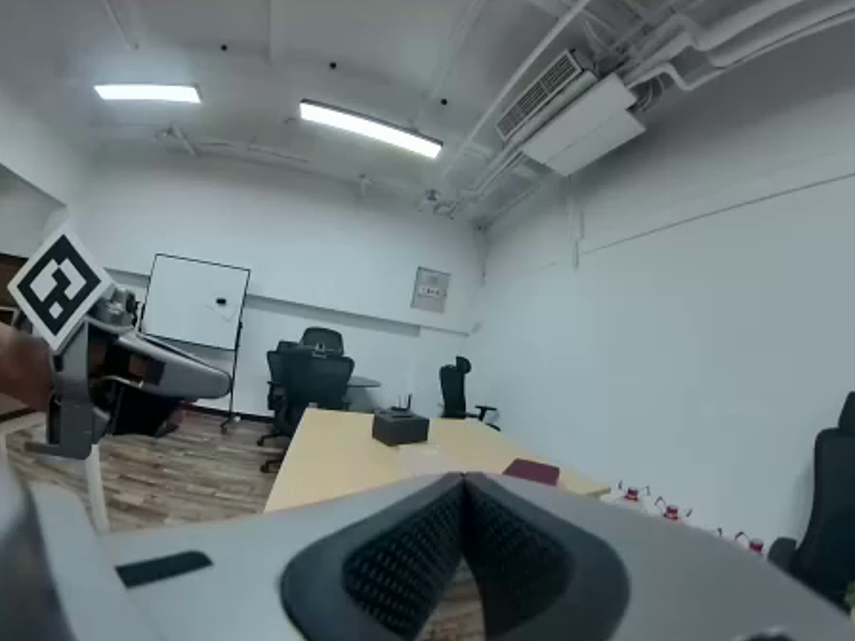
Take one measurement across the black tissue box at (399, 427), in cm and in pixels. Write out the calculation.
Physical span ≈ 22.4 cm
Edges: (373, 427), (428, 427)
Apparent span = 428 - 373 = 55 px
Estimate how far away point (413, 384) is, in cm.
357.8
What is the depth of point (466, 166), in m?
2.935
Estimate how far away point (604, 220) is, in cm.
209.4
